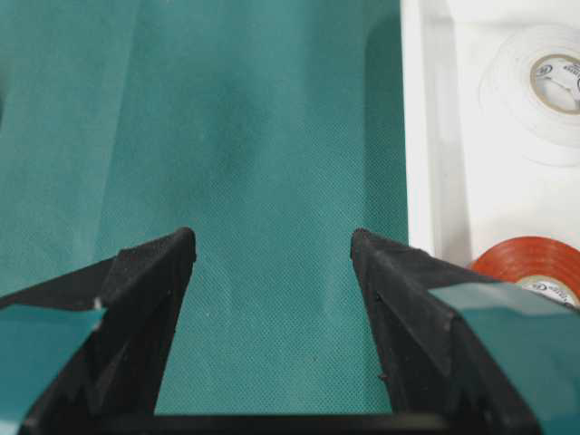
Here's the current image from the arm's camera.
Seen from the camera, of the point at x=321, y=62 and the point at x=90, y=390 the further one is the point at x=321, y=62.
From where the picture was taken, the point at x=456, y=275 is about 11 centimetres away.
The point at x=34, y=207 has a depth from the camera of 28 centimetres.
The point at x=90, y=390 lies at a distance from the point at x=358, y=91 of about 26 centimetres.
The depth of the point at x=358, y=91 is 32 centimetres.
